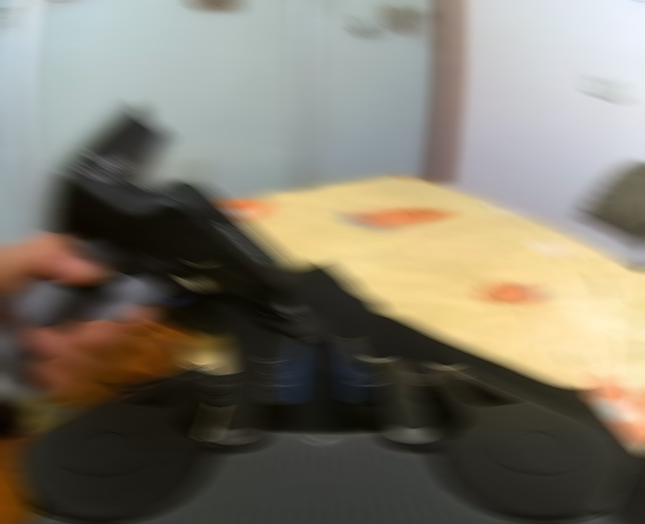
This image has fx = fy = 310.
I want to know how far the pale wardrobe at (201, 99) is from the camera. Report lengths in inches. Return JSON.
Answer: {"estimate_in": 25.0}
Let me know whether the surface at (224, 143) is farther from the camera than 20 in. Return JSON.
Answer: {"estimate": true}
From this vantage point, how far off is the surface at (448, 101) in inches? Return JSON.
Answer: {"estimate_in": 49.0}
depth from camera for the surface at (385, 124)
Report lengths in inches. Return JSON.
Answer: {"estimate_in": 43.5}
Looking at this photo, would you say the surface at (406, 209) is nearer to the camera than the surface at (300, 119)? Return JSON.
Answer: {"estimate": true}
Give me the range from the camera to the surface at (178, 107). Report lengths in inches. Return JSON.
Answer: {"estimate_in": 23.9}
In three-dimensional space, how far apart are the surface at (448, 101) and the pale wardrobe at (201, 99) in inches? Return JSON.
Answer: {"estimate_in": 44.7}
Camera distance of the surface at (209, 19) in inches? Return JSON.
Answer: {"estimate_in": 21.5}
